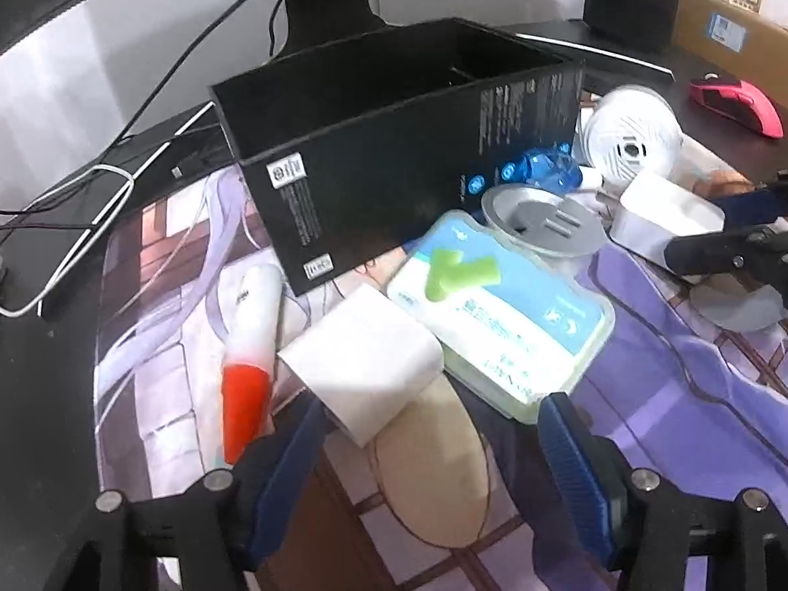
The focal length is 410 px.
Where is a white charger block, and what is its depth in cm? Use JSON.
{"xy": [363, 365], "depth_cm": 13.0}
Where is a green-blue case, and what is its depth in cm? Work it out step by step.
Location: (502, 316)
Edges: (410, 256), (583, 375)
Size in the image = sqrt((583 - 410)**2 + (375 - 256)**2) = 210 px
Real size ~ 7.8 cm
Depth = focal length * real size / size in the image = 410 * 7.8 / 210 = 15.2 cm
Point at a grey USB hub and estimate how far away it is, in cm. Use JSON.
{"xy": [541, 220], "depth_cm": 17.3}
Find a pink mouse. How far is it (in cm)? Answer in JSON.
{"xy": [740, 104], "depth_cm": 29.3}
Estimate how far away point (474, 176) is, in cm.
19.1
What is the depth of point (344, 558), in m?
0.111
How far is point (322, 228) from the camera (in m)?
0.161
